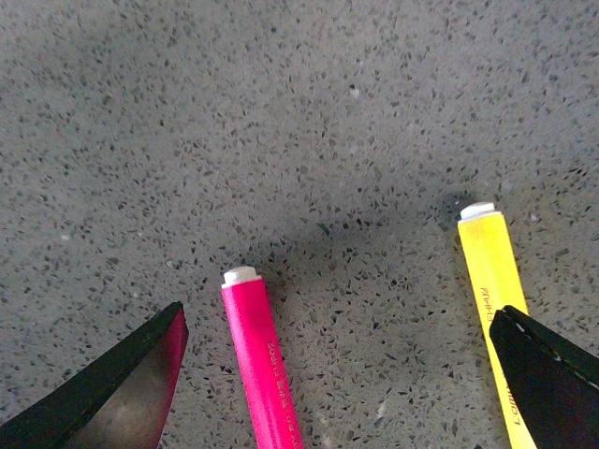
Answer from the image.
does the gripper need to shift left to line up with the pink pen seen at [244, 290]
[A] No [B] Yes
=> [B] Yes
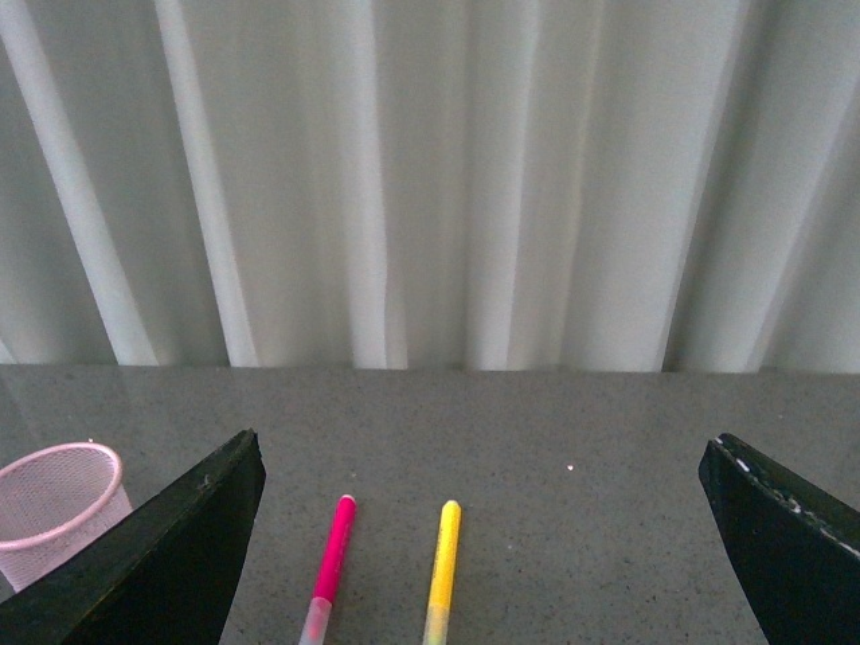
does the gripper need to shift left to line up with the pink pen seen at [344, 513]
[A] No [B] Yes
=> [B] Yes
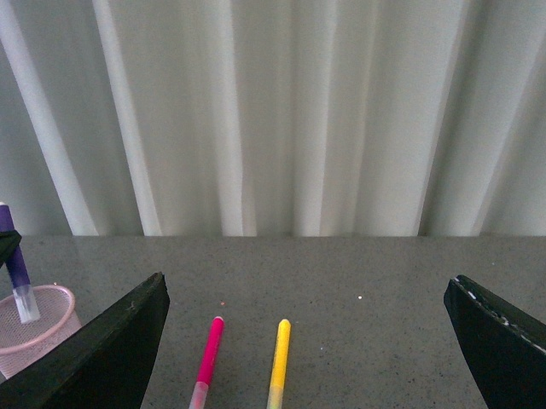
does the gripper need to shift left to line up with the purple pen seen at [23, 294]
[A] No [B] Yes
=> [B] Yes
